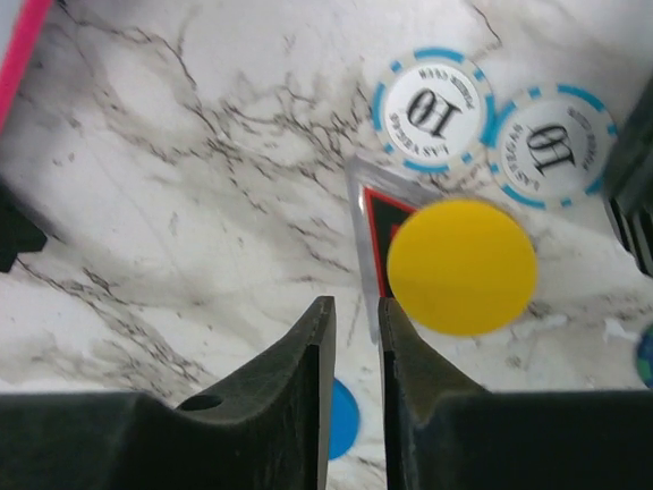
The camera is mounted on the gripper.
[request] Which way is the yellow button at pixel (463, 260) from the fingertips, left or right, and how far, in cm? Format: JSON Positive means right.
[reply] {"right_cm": 3.4}
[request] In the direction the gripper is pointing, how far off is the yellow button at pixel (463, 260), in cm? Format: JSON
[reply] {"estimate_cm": 2.0}
